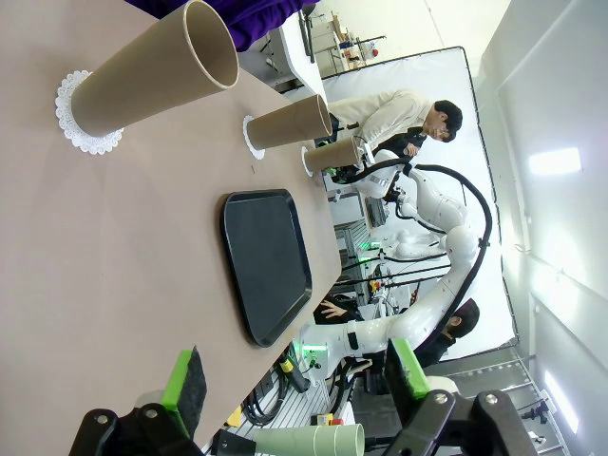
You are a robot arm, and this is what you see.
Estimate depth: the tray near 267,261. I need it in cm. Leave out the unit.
64.7
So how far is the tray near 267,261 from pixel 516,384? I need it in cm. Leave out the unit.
421.1
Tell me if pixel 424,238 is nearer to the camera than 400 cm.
yes
